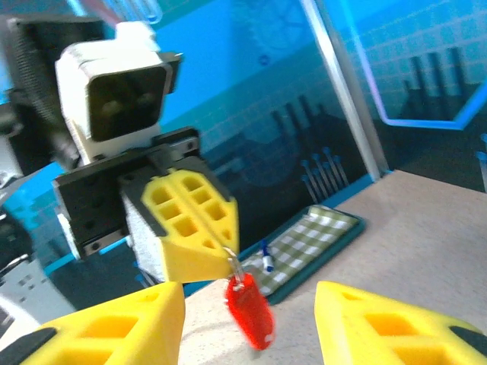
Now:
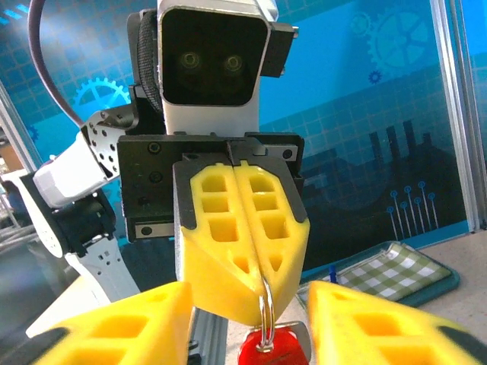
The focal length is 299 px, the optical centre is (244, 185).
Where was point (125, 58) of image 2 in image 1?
[4, 75]
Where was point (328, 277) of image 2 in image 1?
[261, 251]
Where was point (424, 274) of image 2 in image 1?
[338, 227]
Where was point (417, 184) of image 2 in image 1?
[322, 150]
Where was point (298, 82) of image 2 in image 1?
[195, 75]
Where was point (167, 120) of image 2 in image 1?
moved
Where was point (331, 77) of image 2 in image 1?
[224, 65]
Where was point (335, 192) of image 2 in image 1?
[252, 172]
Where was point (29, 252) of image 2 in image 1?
out of view
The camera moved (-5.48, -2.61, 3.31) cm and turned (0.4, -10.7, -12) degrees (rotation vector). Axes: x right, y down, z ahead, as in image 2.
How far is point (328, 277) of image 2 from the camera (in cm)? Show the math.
Same point in image 1: (261, 251)
Lens distortion: small
Without the rotation = (261, 251) rotated by (-0.4, 10.7, 12) degrees = (303, 263)
Shift in x = 303 − 328 = -25 px
Pixels from centre = 303 − 244 = 59 px
Depth = (focal length × move right − pixels from centre × move ahead) / shift = (299 × (-5.48) − 59 × 3.31) / (-25) = (-1638.52 − 195.29) / (-25) = -1833.81 / (-25) = 73.4 cm
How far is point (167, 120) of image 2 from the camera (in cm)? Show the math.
Same point in image 1: it moved, so can't triangulate
Depth ≈ 14.9 cm
